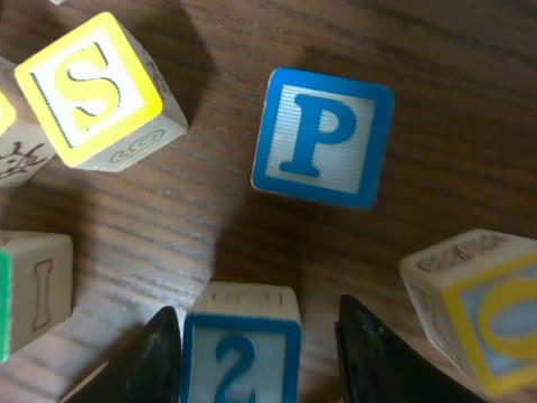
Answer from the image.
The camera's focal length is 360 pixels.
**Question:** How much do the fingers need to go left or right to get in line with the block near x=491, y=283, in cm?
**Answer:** 6 centimeters to the right

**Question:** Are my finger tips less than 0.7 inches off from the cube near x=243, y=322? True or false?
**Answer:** True

